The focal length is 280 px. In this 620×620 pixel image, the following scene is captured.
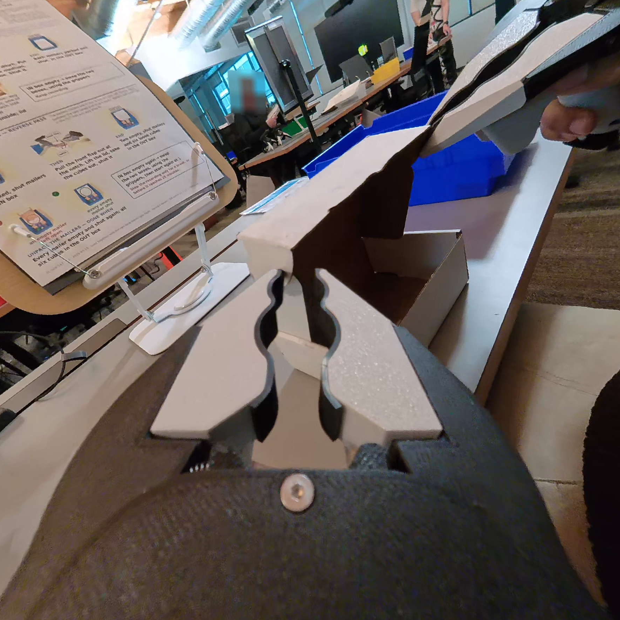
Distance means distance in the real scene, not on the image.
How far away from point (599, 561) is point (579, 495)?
0.212 feet

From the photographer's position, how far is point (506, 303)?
235 millimetres

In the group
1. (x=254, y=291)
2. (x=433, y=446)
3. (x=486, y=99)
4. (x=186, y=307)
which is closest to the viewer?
(x=433, y=446)

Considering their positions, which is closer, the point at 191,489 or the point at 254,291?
the point at 191,489

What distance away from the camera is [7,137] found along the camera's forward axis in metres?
0.314

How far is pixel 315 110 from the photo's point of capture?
4.848m

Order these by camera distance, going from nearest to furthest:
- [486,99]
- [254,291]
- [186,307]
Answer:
[254,291] < [486,99] < [186,307]

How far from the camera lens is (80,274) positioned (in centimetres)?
32.0

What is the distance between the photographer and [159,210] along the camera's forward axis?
37.7 centimetres

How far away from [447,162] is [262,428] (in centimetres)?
40.3

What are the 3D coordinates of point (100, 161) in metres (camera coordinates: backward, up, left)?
(-0.353, 0.196, 0.274)

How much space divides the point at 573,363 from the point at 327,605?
0.993ft

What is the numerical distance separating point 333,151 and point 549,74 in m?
0.423

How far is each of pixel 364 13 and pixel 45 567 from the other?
23.327 feet

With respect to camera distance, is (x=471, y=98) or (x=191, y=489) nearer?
(x=191, y=489)

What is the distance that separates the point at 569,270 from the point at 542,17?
1.263m

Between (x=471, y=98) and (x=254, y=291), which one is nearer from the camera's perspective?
(x=254, y=291)

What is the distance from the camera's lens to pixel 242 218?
840mm

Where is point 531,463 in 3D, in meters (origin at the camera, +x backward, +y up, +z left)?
(-0.209, -0.107, -0.155)

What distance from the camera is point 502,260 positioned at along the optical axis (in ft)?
0.892

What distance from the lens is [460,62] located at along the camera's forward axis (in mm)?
4625

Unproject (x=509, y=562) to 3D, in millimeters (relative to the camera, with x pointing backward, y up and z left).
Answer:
(-45, -38, -30)

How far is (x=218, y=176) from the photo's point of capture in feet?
1.421
